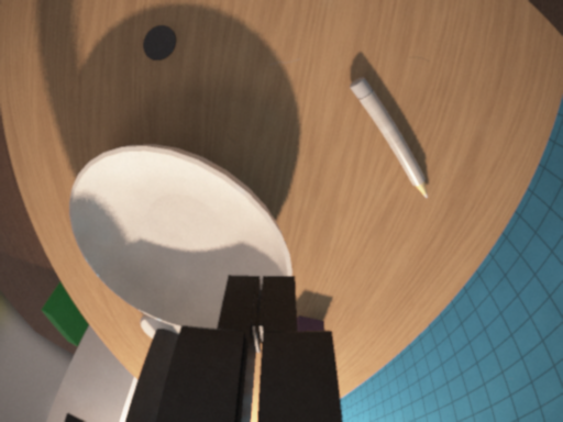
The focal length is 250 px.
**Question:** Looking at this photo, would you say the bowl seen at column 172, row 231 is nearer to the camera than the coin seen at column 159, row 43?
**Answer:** No.

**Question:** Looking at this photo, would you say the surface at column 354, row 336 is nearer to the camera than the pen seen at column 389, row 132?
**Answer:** No.

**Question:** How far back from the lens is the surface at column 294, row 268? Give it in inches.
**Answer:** 8.9

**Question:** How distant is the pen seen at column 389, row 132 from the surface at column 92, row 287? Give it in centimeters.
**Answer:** 39.8

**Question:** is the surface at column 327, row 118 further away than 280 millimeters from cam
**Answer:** No.

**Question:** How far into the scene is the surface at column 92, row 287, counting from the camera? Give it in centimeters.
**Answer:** 27.8

